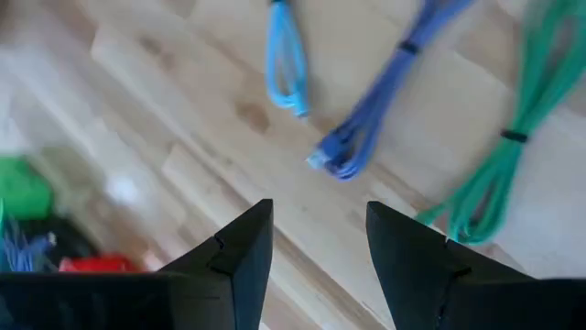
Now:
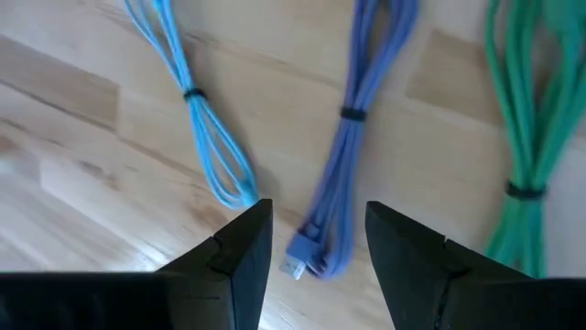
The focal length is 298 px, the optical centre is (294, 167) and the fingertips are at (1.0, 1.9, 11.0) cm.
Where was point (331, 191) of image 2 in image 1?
[368, 110]
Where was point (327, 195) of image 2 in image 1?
[362, 112]
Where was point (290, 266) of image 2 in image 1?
[315, 157]
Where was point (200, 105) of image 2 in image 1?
[280, 13]
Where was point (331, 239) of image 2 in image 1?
[355, 149]
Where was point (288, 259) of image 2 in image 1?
[316, 153]
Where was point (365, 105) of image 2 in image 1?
[419, 43]
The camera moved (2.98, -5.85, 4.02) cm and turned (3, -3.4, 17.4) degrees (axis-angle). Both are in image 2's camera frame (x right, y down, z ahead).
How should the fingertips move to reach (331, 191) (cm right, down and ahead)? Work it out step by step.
In image 1: (368, 110)
Lens distortion: small
With the camera's turn undone = (368, 110) rotated by (-3, 3.4, -17.4) degrees = (368, 103)
Disparity in y = 103 - 191 = -88 px
Pixels from centre = 103 - 167 = -64 px
Depth = (focal length * move down - pixels from centre * move ahead) / disparity = (298 * (-5.85) - (-64) * 4.02) / (-88) = (-1743.3 - (-257.28)) / (-88) = -1486.02 / (-88) = 16.9 cm
Right of the camera = (x - centre x) * depth / focal length = (331 - 294) * 16.9 / 298 = 2.1 cm
Down from the camera = (y - centre y) * depth / focal length = (191 - 167) * 16.9 / 298 = 1.4 cm
From the fingertips = (right, down, depth) - fingertips = (2.1, 1.4, 16.9) - (1.0, 1.9, 11.0) = (1.1, -0.5, 5.9) cm
Would the fingertips close on that exact spot? no
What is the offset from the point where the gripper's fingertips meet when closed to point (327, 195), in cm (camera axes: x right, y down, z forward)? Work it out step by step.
In image 1: (362, 112)
Lens distortion: small
With the camera's turn undone = (362, 112) rotated by (-3, 3.4, -17.4) degrees = (362, 107)
Disparity in y = 107 - 195 = -88 px
Pixels from centre = 107 - 167 = -60 px
Depth = (focal length * move down - pixels from centre * move ahead) / disparity = (298 * (-5.85) - (-60) * 4.02) / (-88) = (-1743.3 - (-241.2)) / (-88) = -1502.1 / (-88) = 17.1 cm
Right of the camera = (x - centre x) * depth / focal length = (327 - 294) * 17.1 / 298 = 1.9 cm
Down from the camera = (y - centre y) * depth / focal length = (195 - 167) * 17.1 / 298 = 1.6 cm
From the fingertips = (right, down, depth) - fingertips = (1.9, 1.6, 17.1) - (1.0, 1.9, 11.0) = (0.9, -0.3, 6.1) cm
Would the fingertips close on that exact spot? no
